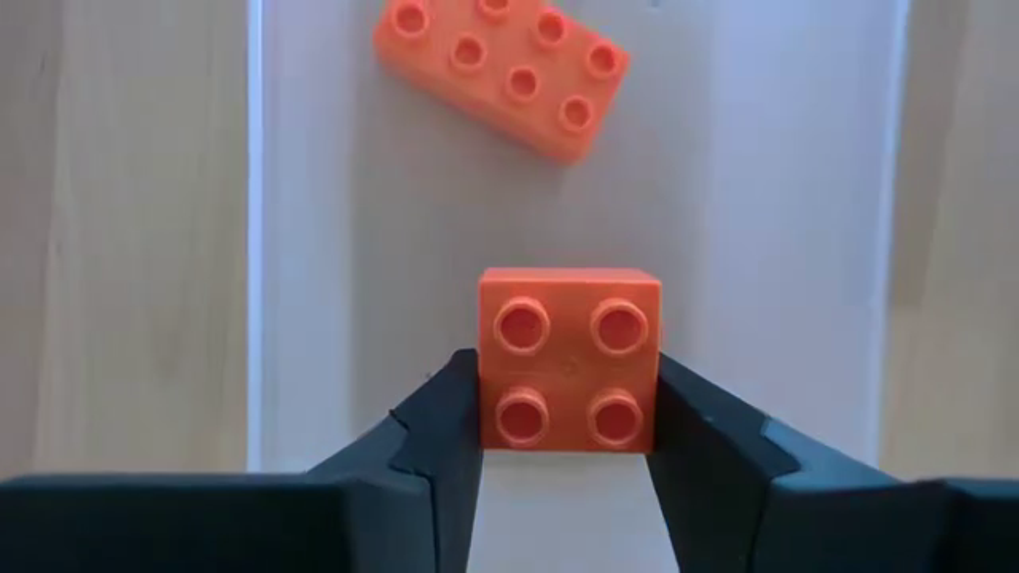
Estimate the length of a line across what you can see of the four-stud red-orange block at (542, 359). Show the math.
Actual span: about 3.2 cm
Endpoints: (478, 359), (659, 361)
Span in pixels = sqrt((659 - 478)^2 + (361 - 359)^2) = 181 px
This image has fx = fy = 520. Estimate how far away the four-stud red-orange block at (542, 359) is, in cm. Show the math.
Depth = focal length * actual span / span in pixels = 520 * 3.2 / 181 = 9.2 cm
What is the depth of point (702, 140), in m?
0.172
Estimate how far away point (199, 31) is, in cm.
14.3
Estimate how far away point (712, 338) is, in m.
0.175
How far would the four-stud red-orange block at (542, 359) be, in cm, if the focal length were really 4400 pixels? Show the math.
Depth = focal length * actual span / span in pixels = 4400 * 3.2 / 181 = 77.8 cm
